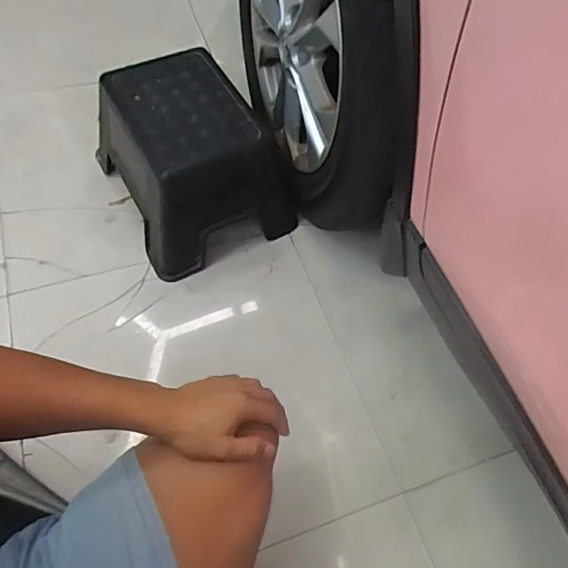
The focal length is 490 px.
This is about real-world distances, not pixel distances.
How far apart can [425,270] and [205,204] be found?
1.539 ft

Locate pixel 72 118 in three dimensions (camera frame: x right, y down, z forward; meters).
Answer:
(-0.621, -0.486, 1.441)

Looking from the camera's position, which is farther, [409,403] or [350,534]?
[409,403]

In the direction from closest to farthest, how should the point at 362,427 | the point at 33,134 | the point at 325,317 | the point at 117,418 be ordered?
the point at 117,418 → the point at 362,427 → the point at 325,317 → the point at 33,134

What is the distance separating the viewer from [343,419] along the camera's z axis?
2.996 ft

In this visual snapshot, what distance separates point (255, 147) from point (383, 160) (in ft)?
1.073

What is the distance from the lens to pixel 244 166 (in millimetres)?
949

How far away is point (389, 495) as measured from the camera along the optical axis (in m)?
0.847

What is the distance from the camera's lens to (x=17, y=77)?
4.585ft

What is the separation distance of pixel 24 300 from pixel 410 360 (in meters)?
0.792

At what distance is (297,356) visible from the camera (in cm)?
97.6

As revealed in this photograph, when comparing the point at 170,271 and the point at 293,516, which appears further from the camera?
the point at 170,271

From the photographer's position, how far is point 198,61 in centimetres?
107.6

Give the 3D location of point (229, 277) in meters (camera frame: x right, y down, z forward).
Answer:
(-0.115, -0.013, 1.048)

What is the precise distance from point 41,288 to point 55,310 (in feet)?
0.205

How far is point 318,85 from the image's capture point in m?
0.907

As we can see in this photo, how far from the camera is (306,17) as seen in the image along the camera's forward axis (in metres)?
0.797

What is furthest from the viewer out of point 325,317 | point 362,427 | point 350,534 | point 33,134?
point 33,134

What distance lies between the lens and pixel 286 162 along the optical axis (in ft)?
3.120

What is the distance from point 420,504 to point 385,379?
8.87 inches

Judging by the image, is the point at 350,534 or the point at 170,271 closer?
the point at 350,534

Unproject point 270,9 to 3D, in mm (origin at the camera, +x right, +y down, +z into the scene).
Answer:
(-30, -592, 1060)

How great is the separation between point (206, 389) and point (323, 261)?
22.32 inches
